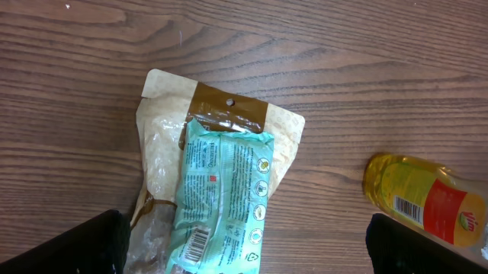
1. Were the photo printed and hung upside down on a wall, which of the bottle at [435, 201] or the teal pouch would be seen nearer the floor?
the teal pouch
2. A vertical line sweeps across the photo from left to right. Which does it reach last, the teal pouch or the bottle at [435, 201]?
the bottle
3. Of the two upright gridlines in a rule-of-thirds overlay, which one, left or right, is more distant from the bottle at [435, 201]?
left
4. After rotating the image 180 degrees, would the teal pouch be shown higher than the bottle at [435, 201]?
no
